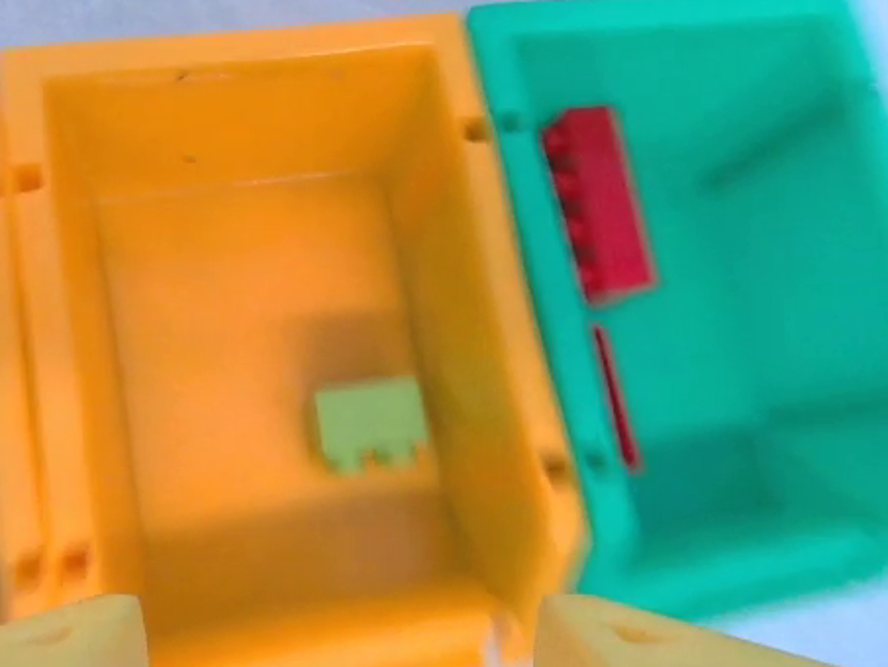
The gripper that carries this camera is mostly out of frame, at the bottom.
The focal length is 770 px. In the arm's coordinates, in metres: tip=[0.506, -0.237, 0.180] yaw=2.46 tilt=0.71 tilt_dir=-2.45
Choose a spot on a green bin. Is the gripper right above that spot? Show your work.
Green bin: pixel (698, 10)
Spot straight below the gripper: (256, 573)
Offset right in the image ~ 0.118 m
Offset up in the image ~ 0.154 m
Image right, in the arm's axes = (cos(yaw), sin(yaw)) = (cos(2.46), sin(2.46)) = (-0.777, 0.630)
Image up, in the arm's axes = (-sin(yaw), cos(yaw)) = (-0.630, -0.777)
Move = offset right * image right + offset up * image up = 0.118 * (-0.777, 0.630) + 0.154 * (-0.630, -0.777) = (-0.189, -0.045) m
New position = tip + move = (0.506, -0.237) + (-0.189, -0.045) = (0.317, -0.282) m
Length of the move = sqrt((-0.189)**2 + (-0.045)**2) = 0.194 m
Lined up (within 0.02 m)? 0.194 >= 0.02, so no
